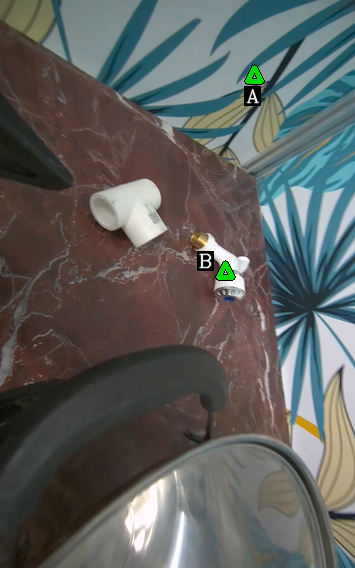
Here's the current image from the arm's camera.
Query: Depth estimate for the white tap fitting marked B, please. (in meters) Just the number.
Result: 0.275
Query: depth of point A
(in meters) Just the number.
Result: 0.280
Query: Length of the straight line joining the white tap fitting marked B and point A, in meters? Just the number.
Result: 0.281
